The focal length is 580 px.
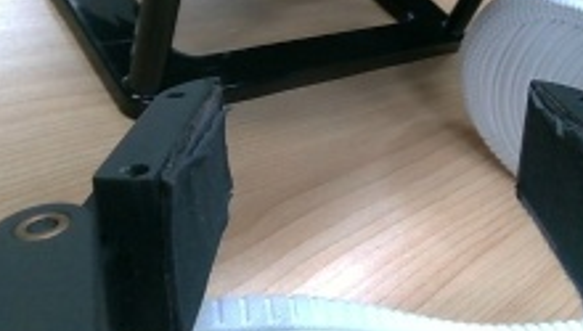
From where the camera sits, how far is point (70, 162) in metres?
0.253

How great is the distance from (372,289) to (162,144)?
18.9 cm

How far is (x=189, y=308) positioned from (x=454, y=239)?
0.227 metres

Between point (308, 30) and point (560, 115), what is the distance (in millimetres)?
295

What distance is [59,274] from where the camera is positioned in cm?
6.6

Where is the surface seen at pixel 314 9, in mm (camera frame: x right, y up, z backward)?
(16, 110, -397)

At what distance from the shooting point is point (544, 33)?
0.936 feet

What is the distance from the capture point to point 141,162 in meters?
0.080

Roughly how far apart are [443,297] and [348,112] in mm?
121

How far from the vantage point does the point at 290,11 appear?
15.19 inches

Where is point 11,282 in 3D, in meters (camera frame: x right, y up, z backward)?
(-0.030, -0.012, -0.065)

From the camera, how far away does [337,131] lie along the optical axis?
0.320 meters

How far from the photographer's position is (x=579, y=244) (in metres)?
0.089

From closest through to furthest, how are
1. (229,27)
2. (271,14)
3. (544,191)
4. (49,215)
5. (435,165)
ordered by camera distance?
(49,215) → (544,191) → (435,165) → (229,27) → (271,14)

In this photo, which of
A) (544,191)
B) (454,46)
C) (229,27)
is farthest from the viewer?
(454,46)

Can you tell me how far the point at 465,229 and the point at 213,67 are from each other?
0.518 ft

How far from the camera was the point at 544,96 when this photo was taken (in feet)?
0.333

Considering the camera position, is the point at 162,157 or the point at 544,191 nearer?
the point at 162,157

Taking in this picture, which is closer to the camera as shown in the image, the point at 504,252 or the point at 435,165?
the point at 504,252

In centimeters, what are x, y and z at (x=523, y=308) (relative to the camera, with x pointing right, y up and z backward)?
(11.3, -7.0, -27.5)

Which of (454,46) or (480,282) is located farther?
(454,46)

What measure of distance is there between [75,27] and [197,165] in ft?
0.798

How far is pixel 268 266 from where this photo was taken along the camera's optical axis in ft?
0.816
